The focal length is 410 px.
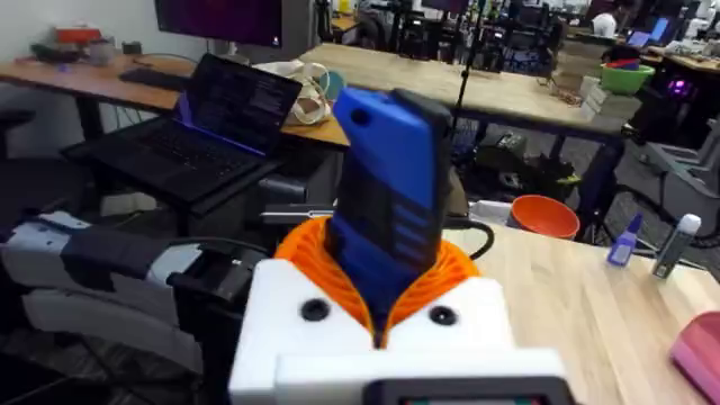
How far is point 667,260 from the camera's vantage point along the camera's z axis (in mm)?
778

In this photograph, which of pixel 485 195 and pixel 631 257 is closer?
pixel 631 257

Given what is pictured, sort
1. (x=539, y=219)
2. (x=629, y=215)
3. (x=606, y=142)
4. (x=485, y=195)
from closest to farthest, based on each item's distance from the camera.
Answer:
1. (x=539, y=219)
2. (x=606, y=142)
3. (x=485, y=195)
4. (x=629, y=215)

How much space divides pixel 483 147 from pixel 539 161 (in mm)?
365

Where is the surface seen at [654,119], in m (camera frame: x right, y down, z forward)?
(2.986, -0.793, 4.248)

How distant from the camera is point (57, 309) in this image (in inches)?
15.95

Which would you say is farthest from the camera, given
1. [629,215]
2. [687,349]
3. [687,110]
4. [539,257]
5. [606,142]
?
[687,110]

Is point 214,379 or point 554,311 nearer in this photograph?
point 214,379

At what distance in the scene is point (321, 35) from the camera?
2960mm

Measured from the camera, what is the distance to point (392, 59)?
2592mm

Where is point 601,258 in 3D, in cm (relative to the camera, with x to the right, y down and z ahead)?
(47.4, 12.4, 82.5)

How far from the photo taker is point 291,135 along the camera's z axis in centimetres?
132.0

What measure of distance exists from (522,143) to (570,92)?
1.382 ft

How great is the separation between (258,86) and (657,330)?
3.051 ft

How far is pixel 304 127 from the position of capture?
4.504ft

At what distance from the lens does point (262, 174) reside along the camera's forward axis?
2.923 ft

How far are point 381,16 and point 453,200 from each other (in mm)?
3350

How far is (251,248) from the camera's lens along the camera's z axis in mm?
402

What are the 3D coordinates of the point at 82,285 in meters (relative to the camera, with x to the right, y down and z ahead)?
(-0.266, 0.084, 0.386)

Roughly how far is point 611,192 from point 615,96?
485 mm

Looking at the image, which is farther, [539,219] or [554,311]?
[539,219]

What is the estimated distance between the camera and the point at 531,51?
4708 mm

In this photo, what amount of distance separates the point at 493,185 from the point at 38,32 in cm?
243.4
